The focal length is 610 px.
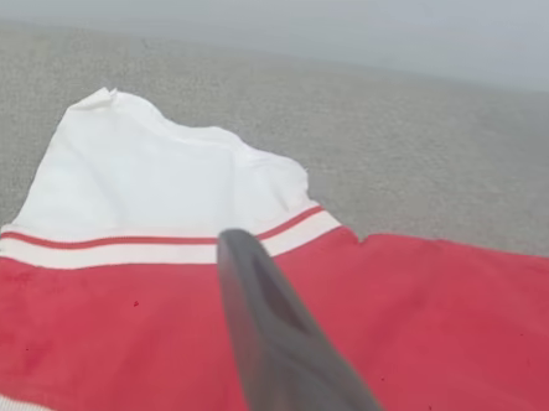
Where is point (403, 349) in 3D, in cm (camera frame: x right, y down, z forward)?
(5.7, 6.6, 29.9)

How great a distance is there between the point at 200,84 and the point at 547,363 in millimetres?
248

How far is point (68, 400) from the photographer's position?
0.21 m

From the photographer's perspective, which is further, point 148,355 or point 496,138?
point 496,138

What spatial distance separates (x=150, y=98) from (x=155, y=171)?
0.08 metres

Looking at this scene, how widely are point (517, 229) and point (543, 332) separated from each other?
7.8cm

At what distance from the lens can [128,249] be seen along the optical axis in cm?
27.3

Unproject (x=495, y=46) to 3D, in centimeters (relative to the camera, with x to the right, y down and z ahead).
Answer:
(24.2, -18.0, 75.9)

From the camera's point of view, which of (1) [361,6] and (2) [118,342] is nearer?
(2) [118,342]

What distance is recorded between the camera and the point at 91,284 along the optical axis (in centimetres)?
25.4

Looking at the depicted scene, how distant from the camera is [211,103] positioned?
389mm

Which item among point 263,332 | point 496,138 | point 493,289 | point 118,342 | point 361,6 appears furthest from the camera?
point 361,6

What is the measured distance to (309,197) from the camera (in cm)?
34.6

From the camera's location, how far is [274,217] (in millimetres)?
319

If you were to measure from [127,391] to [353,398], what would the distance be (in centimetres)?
17.1

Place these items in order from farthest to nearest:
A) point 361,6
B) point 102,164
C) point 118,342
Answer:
point 361,6, point 102,164, point 118,342

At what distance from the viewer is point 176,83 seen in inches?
15.48

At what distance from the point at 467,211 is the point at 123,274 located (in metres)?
0.22

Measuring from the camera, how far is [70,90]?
1.143ft

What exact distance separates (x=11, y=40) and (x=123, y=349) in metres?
0.24

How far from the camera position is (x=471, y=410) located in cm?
29.1

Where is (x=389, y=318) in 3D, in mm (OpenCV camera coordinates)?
(52, 53, 307)

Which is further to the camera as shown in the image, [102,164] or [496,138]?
[496,138]
